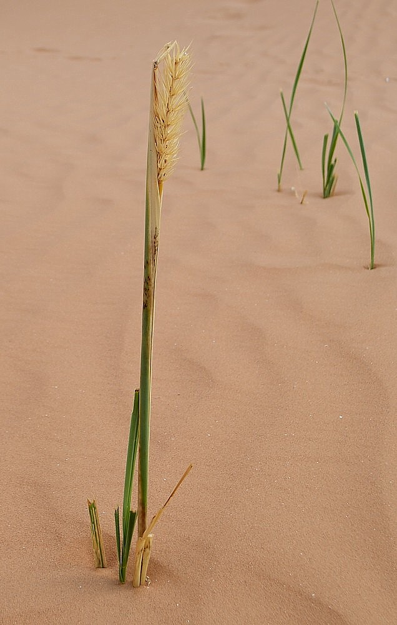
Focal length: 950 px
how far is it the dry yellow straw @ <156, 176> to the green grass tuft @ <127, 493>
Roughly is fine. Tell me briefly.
Looks like 0.4 metres.
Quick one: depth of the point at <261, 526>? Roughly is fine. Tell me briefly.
Close to 1.3 metres.
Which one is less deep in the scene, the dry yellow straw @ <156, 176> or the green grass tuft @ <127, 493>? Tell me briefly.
That would be the dry yellow straw.
